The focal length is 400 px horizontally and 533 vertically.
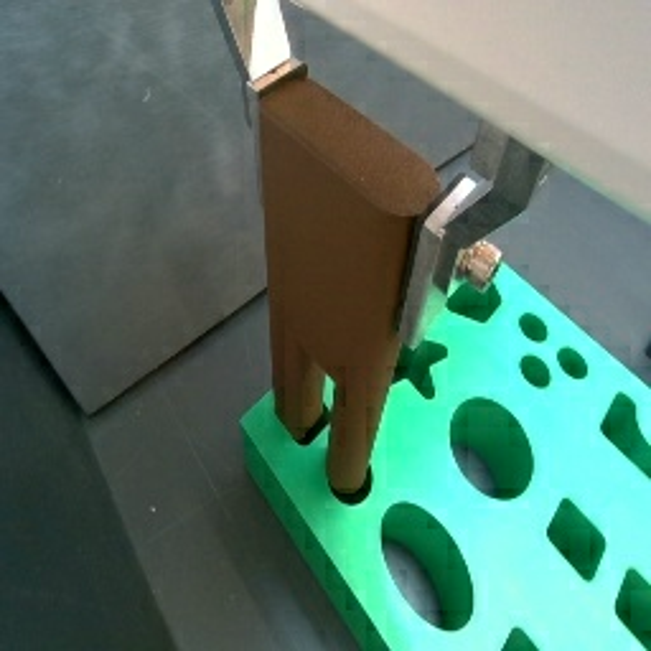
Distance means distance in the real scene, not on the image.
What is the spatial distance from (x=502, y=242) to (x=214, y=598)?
0.382 meters

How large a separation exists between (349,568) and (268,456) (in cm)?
6.6

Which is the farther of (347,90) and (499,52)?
(347,90)

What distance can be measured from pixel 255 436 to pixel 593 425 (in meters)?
0.225

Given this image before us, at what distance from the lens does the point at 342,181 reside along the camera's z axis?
11.6 centimetres

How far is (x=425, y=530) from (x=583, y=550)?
0.098m

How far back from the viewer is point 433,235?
0.346 feet

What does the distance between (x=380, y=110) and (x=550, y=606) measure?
360mm

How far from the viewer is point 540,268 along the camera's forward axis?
419mm

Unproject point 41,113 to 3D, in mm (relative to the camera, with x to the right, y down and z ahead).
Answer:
(-182, -107, 261)

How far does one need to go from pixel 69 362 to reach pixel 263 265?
0.525 ft

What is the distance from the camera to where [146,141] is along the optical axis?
296mm

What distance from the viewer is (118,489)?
27.1 centimetres

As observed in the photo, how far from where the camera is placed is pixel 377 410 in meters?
0.176

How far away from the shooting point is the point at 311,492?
0.230 meters

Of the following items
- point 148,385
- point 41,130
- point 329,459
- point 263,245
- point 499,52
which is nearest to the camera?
point 499,52

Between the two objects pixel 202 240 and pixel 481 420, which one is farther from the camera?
pixel 202 240

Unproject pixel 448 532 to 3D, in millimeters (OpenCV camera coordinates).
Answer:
(74, 87, 225)

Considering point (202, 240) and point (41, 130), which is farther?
point (202, 240)

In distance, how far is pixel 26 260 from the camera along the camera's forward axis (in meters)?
0.260

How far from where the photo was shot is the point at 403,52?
0.077 metres

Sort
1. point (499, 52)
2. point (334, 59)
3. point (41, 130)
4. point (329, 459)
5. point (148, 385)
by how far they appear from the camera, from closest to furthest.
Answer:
point (499, 52)
point (329, 459)
point (41, 130)
point (148, 385)
point (334, 59)

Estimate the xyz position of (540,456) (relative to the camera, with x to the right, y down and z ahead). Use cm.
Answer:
(14.1, 6.1, 25.1)
